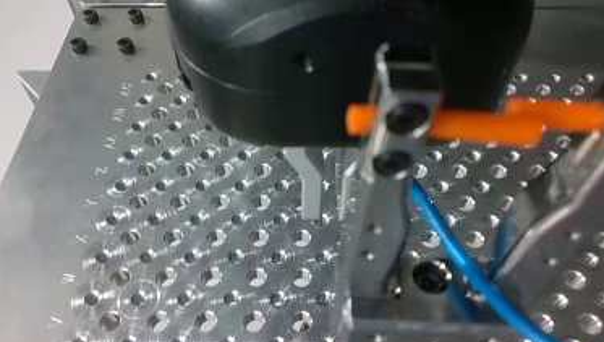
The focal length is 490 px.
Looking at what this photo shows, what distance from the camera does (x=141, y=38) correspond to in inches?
12.52

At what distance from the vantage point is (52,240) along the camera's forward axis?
0.228 m

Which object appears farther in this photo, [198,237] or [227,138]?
[227,138]

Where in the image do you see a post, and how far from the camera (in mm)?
(384, 192), 57 mm

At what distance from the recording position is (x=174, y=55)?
30.8cm

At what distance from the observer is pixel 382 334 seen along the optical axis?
0.081m

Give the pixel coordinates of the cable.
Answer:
[476,276]

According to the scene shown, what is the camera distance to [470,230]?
23.2cm

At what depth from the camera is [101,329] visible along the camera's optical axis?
0.203m

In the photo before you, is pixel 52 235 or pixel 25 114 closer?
pixel 52 235

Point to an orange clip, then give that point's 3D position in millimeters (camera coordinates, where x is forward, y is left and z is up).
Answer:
(463, 123), at (52, -17, 5)

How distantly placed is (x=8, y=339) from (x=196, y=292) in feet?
0.255

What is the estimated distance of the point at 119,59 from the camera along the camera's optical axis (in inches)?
12.03

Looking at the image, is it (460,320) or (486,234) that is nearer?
(460,320)

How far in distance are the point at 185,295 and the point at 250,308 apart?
0.029m

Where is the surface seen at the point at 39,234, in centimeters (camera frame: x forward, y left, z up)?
(23.0, 12.3, -3.0)

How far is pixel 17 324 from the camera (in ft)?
0.669

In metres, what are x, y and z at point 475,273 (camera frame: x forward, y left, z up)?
(0.078, -0.027, -0.016)

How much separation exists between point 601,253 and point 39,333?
248 millimetres
